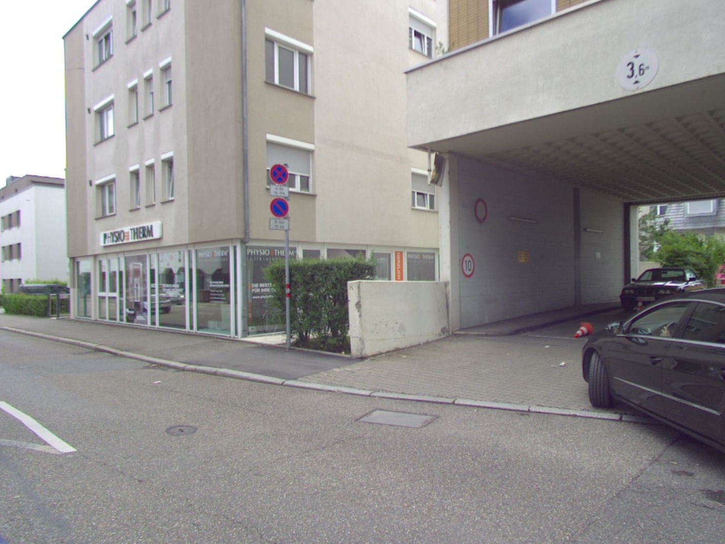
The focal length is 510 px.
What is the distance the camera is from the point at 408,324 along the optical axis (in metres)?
10.1

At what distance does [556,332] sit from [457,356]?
345 centimetres

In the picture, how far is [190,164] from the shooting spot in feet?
48.0

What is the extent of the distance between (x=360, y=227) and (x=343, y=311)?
6663 millimetres

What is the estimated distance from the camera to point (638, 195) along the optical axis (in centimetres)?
1779

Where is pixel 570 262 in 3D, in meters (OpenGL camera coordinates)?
(6.54, 0.29, -15.72)

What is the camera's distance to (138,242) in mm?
17038

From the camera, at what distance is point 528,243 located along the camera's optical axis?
13.8m

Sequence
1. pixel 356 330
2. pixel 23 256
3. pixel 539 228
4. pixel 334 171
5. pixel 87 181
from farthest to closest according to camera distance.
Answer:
pixel 23 256 → pixel 87 181 → pixel 334 171 → pixel 539 228 → pixel 356 330

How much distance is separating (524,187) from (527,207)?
1.72ft

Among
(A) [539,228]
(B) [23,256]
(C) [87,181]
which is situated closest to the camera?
(A) [539,228]

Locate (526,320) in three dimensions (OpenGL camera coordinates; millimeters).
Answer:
(4180, -1183, -12797)

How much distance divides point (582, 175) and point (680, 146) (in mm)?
3455

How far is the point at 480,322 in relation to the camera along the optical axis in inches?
469

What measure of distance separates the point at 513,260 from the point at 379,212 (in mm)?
5144

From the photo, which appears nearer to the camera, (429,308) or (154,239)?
(429,308)

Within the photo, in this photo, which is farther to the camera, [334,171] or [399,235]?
[399,235]

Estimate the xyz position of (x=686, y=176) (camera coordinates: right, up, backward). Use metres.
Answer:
(9.51, 2.70, -14.59)

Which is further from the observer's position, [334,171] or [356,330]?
[334,171]

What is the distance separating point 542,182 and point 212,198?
9.19 meters

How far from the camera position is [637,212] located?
20628mm

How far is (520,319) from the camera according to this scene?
12.9 meters

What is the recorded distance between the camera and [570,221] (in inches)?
620
